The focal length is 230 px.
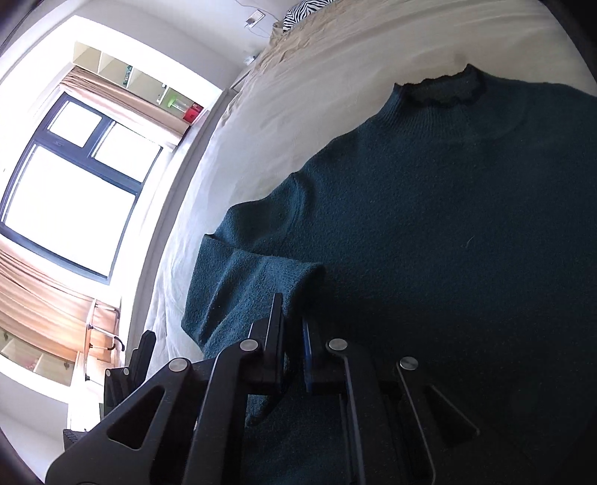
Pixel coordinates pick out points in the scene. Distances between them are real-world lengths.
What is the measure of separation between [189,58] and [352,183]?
7.886 ft

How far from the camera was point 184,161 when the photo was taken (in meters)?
1.443

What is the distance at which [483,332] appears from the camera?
0.090m

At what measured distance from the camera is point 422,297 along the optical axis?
12.7 centimetres

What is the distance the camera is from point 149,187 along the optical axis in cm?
218.4

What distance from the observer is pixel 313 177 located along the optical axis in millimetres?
240

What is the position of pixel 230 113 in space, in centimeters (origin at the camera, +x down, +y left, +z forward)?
(-43.8, 21.5, 69.3)

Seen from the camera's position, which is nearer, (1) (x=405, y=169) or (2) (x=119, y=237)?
(1) (x=405, y=169)

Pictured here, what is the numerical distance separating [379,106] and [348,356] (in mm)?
256

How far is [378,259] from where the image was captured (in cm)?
15.9

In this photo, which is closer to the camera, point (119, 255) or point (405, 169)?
point (405, 169)

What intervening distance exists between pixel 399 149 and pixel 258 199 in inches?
7.71

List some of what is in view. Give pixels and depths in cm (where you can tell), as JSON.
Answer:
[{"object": "bed", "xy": [299, 86], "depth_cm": 39.8}, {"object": "window", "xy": [75, 179]}, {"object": "dark teal knitted sweater", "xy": [429, 209], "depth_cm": 14.2}, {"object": "short stand-up collar", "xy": [444, 90], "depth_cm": 15.3}]

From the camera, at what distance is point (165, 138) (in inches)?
91.48

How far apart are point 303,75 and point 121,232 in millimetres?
2655

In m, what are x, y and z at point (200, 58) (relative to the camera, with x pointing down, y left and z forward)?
(-1.799, 0.911, 1.607)

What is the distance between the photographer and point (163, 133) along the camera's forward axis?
2.263 m

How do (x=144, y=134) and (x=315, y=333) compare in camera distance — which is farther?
(x=144, y=134)
